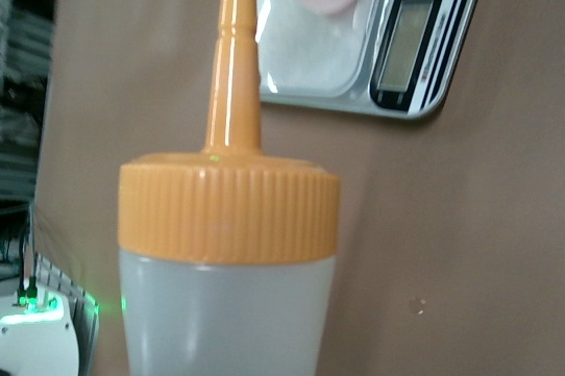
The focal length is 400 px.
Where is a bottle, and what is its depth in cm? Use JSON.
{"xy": [226, 346], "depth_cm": 7.8}
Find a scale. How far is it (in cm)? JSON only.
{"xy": [415, 53], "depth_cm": 26.2}
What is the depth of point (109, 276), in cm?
54.1
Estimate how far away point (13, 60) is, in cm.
119.8
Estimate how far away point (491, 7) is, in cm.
25.3
